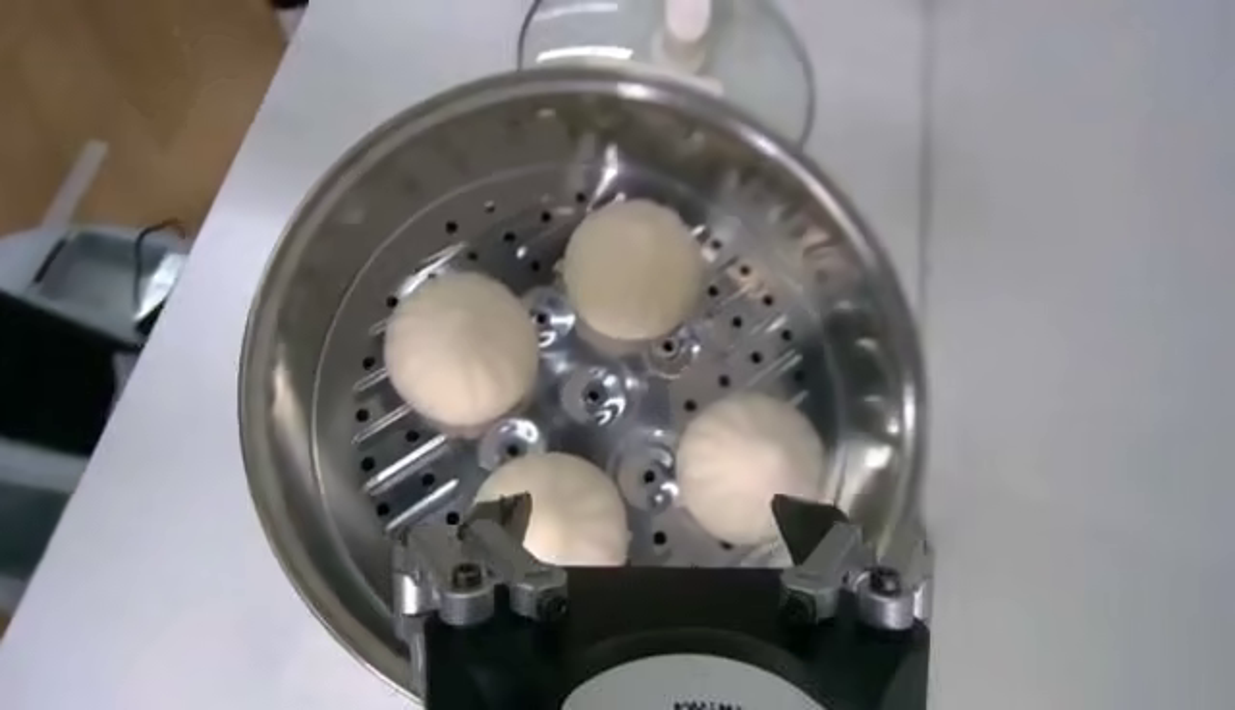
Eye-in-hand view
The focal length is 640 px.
Would you say the baozi or the steamer is farther from the camera? -> the baozi
Find the true width of the baozi. -> 75 millimeters
